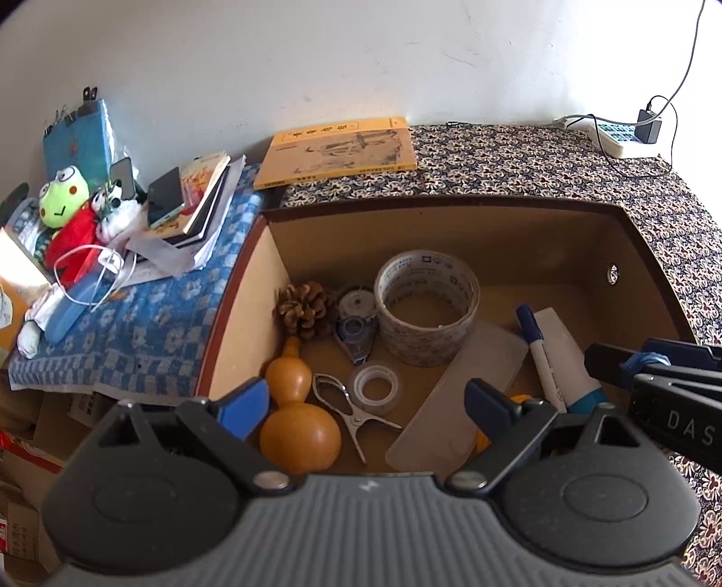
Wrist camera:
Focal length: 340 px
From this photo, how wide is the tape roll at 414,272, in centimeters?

around 7.6 cm

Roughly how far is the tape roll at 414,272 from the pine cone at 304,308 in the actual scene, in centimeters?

around 10.1 cm

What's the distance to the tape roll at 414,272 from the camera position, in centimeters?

around 29.5 cm

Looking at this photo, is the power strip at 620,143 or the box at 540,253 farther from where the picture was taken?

the power strip

